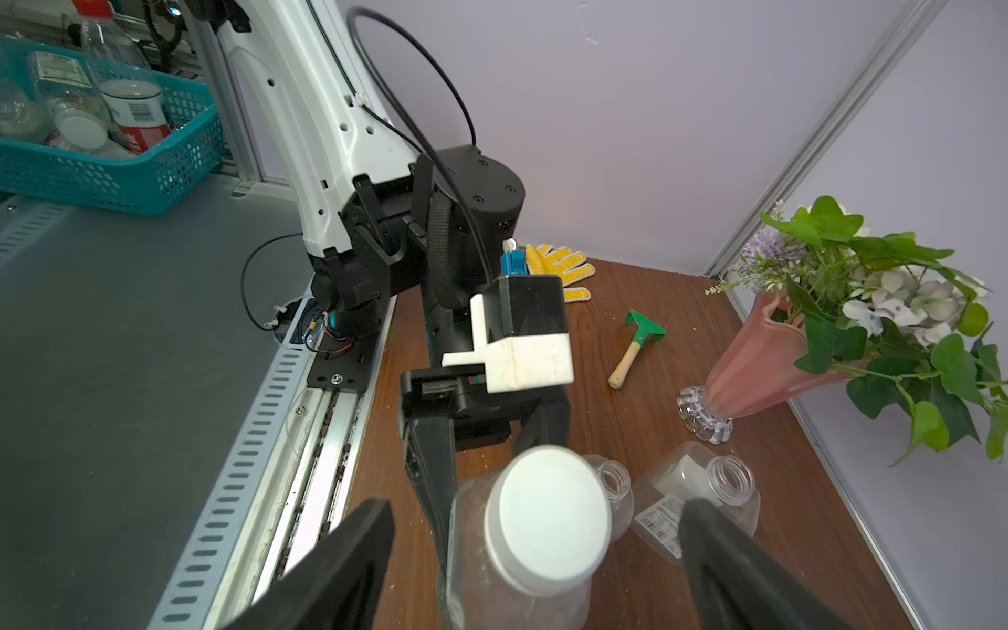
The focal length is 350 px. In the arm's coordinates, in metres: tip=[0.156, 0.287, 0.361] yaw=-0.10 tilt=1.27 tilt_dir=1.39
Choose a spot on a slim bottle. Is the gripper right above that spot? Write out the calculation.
Slim bottle: pixel (529, 515)
Going straight down, the gripper lands at: (516, 528)
Gap right in the image ≈ 0.005 m
Gap up in the image ≈ 0.003 m
Image right, in the arm's axes = (cos(yaw), sin(yaw)) = (cos(-0.10), sin(-0.10)) = (0.995, -0.100)
Image up, in the arm's axes = (-sin(yaw), cos(yaw)) = (0.100, 0.995)
Move = gap right × image right + gap up × image up = 0.005 × (0.995, -0.100) + 0.003 × (0.100, 0.995) = (0.005, 0.002) m
New position = tip + move = (0.156, 0.287) + (0.005, 0.002) = (0.161, 0.289) m
Distance to move = √(0.005² + 0.002²) = 0.005 m
Lined up (within 0.02 m)? 0.005 < 0.02, so yes
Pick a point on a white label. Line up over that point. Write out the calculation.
White label: pixel (659, 519)
Going straight down, the gripper lands at: (516, 528)
Gap right in the image ≈ 0.232 m
Gap up in the image ≈ 0.103 m
Image right, in the arm's axes = (cos(yaw), sin(yaw)) = (cos(-0.10), sin(-0.10)) = (0.995, -0.100)
Image up, in the arm's axes = (-sin(yaw), cos(yaw)) = (0.100, 0.995)
Move = gap right × image right + gap up × image up = 0.232 × (0.995, -0.100) + 0.103 × (0.100, 0.995) = (0.241, 0.079) m
New position = tip + move = (0.156, 0.287) + (0.241, 0.079) = (0.397, 0.366) m
Distance to move = √(0.241² + 0.079²) = 0.254 m
Lined up already (within 0.02 m)? 0.254 ≥ 0.02, so no
